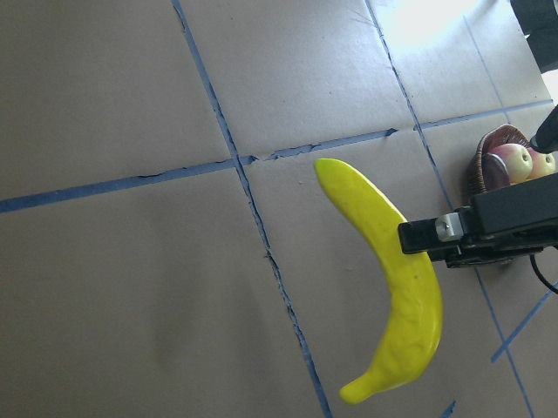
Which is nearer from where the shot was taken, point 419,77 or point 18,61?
point 18,61

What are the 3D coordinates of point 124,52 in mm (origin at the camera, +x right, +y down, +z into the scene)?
(-156, -160, 407)

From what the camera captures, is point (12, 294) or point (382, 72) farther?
point (382, 72)

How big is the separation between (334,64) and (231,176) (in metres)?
0.282

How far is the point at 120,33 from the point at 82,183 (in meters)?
0.169

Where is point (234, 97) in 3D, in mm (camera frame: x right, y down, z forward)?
(-52, -134, 477)

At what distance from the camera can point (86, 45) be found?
38.5 cm

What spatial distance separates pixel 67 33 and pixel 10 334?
27.0 cm

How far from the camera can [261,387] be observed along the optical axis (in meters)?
0.391

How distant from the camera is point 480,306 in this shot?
65.8 centimetres

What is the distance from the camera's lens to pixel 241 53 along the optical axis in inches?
19.77

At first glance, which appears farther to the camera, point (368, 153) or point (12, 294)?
point (368, 153)

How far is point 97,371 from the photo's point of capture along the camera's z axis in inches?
12.38

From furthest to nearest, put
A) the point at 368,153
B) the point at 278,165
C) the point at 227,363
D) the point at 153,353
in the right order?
the point at 368,153 → the point at 278,165 → the point at 227,363 → the point at 153,353

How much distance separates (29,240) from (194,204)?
0.480ft

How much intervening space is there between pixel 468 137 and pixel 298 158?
468mm

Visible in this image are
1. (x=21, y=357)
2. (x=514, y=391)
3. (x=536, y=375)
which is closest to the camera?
(x=21, y=357)

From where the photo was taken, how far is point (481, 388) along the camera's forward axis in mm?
597

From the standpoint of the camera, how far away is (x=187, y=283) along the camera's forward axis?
378mm

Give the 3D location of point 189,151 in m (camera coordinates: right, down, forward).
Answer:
(-0.093, -0.062, 0.420)

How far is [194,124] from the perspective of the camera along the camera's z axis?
43.2 cm

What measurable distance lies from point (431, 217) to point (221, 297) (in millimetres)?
399

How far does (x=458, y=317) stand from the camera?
612 millimetres
